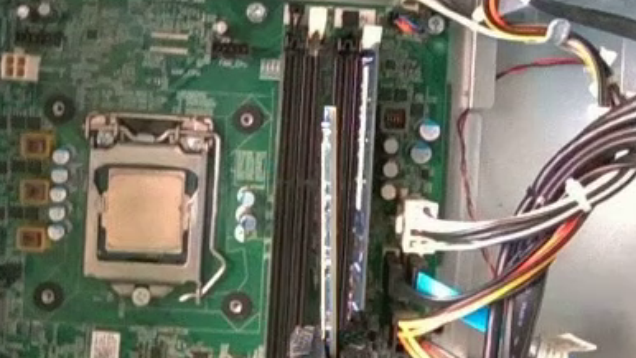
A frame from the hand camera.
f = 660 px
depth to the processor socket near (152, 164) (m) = 0.259
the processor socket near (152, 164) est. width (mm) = 50
